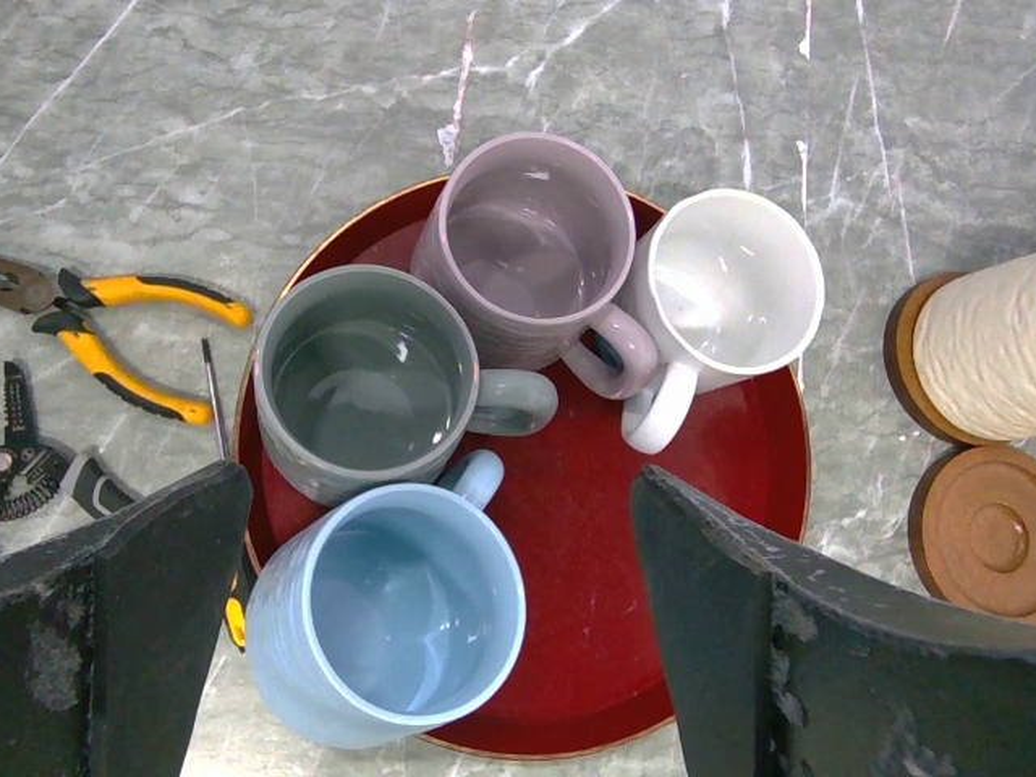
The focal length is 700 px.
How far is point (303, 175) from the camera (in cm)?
38.9
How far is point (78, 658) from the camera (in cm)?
8.5
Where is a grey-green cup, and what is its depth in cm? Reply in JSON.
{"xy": [373, 384], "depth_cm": 36.6}
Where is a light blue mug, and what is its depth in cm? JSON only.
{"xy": [387, 594], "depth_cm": 34.2}
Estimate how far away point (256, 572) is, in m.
0.323
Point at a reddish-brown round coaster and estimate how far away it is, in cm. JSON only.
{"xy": [997, 543], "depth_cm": 41.1}
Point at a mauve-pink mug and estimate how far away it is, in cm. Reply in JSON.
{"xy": [525, 242], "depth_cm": 38.9}
